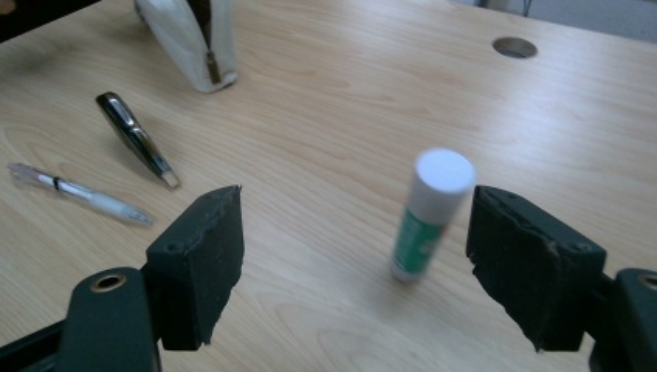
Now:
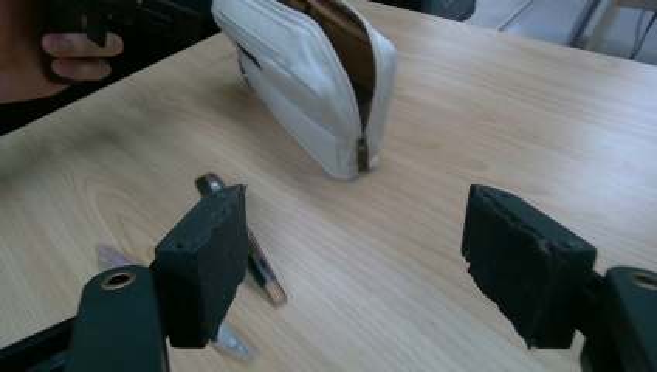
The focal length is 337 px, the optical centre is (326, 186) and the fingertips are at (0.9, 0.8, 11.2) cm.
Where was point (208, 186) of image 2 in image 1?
[108, 101]
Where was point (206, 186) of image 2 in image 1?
[106, 101]
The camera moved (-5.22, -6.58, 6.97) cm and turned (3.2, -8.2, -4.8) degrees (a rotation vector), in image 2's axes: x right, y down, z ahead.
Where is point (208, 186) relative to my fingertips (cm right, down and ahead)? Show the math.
In image 1: (108, 101)
Lens distortion: small
Without the rotation = (108, 101) rotated by (-3.2, 8.2, 4.8) degrees = (179, 112)
Shift in y = 112 − 186 = -74 px
Pixels from centre = 112 − 186 = -74 px
Depth = (focal length × move down − pixels from centre × move ahead) ÷ shift = (337 × (-6.58) − (-74) × 6.97) ÷ (-74) = (-2217.46 − (-515.78)) ÷ (-74) = -1701.68 ÷ (-74) = 23.0 cm
Right of the camera = (x − centre x) × depth ÷ focal length = (208 − 326) × 23.0 ÷ 337 = -8.1 cm
Down from the camera = (y − centre y) × depth ÷ focal length = (186 − 186) × 23.0 ÷ 337 = 0.0 cm
From the fingertips = (right, down, depth) − fingertips = (-8.1, 0.0, 23.0) − (0.9, 0.8, 11.2) = (-9.0, -0.8, 11.8) cm
Would closing now pinch that exact spot? no
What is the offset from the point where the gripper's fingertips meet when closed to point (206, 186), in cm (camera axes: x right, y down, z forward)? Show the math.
In image 1: (106, 101)
Lens distortion: small
Without the rotation = (106, 101) rotated by (-3.2, 8.2, 4.8) degrees = (178, 112)
Shift in y = 112 − 186 = -74 px
Pixels from centre = 112 − 186 = -74 px
Depth = (focal length × move down − pixels from centre × move ahead) ÷ shift = (337 × (-6.58) − (-74) × 6.97) ÷ (-74) = (-2217.46 − (-515.78)) ÷ (-74) = -1701.68 ÷ (-74) = 23.0 cm
Right of the camera = (x − centre x) × depth ÷ focal length = (206 − 326) × 23.0 ÷ 337 = -8.2 cm
Down from the camera = (y − centre y) × depth ÷ focal length = (186 − 186) × 23.0 ÷ 337 = 0.0 cm
From the fingertips = (right, down, depth) − fingertips = (-8.2, 0.0, 23.0) − (0.9, 0.8, 11.2) = (-9.1, -0.8, 11.8) cm
Would closing now pinch that exact spot? no
